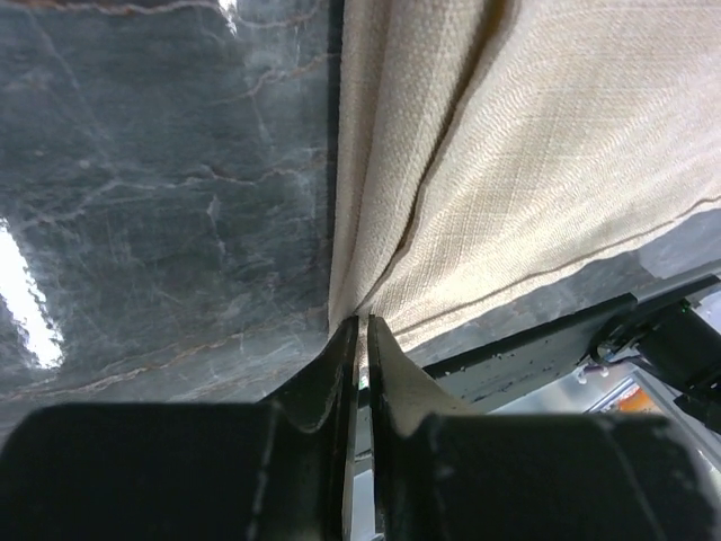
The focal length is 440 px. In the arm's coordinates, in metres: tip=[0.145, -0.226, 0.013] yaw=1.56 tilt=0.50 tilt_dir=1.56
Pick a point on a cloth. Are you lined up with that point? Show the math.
Cloth: at (524, 141)
Going straight down, the gripper lands at: (362, 327)
Offset right in the image ~ 0.055 m
Offset up in the image ~ 0.053 m
Image right, in the arm's axes = (cos(yaw), sin(yaw)) = (cos(1.56), sin(1.56)) = (0.011, 1.000)
Image up, in the arm's axes = (-sin(yaw), cos(yaw)) = (-1.000, 0.011)
Move = offset right * image right + offset up * image up = 0.055 * (0.011, 1.000) + 0.053 * (-1.000, 0.011) = (-0.052, 0.056) m
Goal = tip + move = (0.145, -0.226) + (-0.052, 0.056) = (0.093, -0.170) m
Distance to move = sqrt((-0.052)**2 + 0.056**2) = 0.076 m
Lined up (within 0.02 m)? 0.076 >= 0.02, so no
